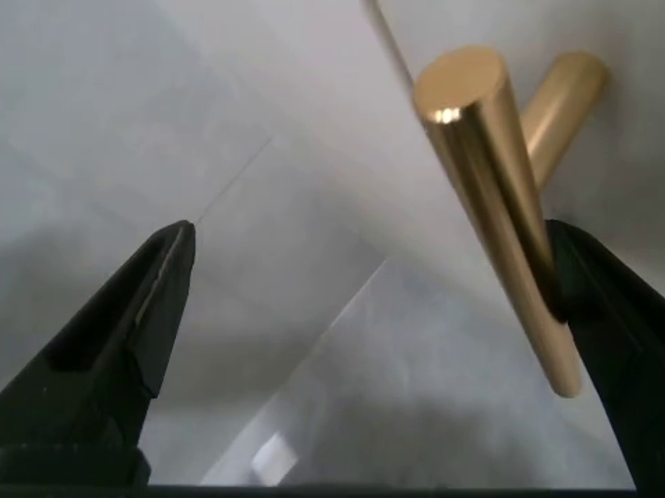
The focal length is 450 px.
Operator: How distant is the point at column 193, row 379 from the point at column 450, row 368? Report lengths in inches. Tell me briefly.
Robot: The point at column 450, row 368 and the point at column 193, row 379 are 17.5 in apart.
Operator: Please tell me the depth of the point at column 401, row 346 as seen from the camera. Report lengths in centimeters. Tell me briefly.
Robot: In camera coordinates, the point at column 401, row 346 has a depth of 82.1 cm.
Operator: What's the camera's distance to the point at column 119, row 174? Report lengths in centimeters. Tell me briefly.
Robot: The camera is separated from the point at column 119, row 174 by 55.5 cm.
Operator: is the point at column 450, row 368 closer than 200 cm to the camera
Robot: yes
